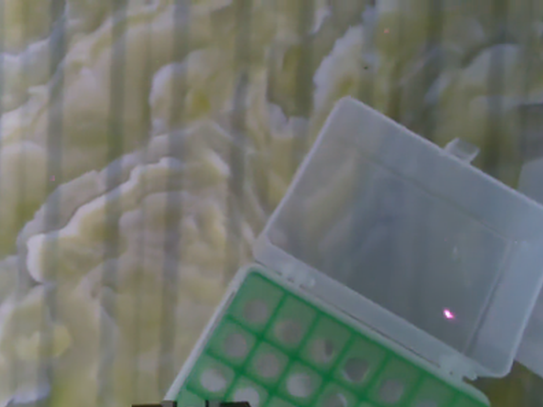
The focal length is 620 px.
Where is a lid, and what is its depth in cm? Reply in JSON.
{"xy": [399, 235], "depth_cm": 39.0}
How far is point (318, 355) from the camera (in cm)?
26.8
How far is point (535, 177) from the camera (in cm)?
36.7
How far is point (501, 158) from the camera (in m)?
0.39
